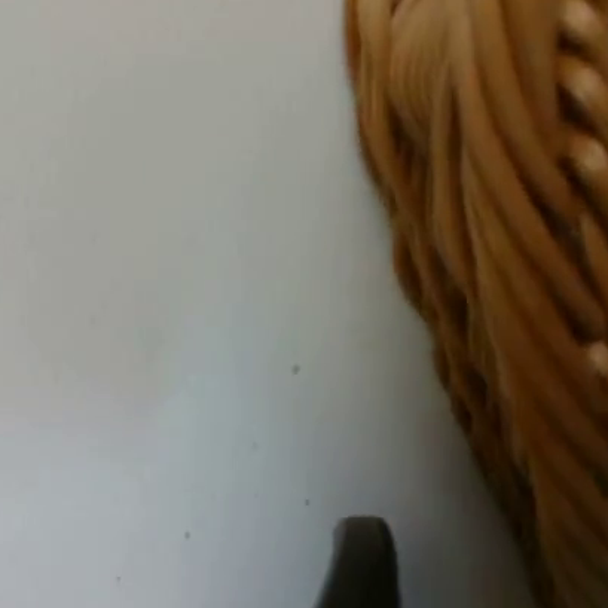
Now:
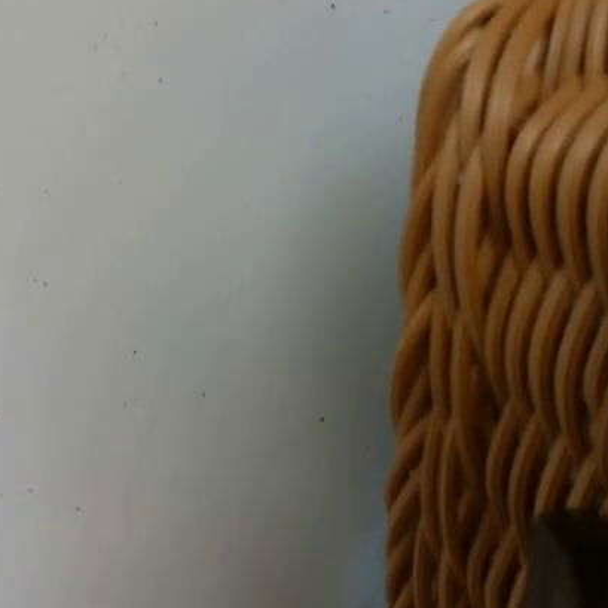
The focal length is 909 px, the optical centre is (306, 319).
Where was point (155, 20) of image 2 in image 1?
out of view
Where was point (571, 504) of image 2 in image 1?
moved
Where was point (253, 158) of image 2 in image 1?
out of view
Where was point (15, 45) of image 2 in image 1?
out of view
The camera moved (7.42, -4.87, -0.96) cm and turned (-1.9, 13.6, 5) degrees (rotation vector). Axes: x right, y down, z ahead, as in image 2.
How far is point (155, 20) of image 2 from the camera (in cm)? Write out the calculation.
In image 1: out of view, so can't triangulate
Estimated depth: about 21.2 cm
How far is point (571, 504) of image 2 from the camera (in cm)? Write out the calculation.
In image 1: it moved, so can't triangulate
Estimated depth: about 12.3 cm
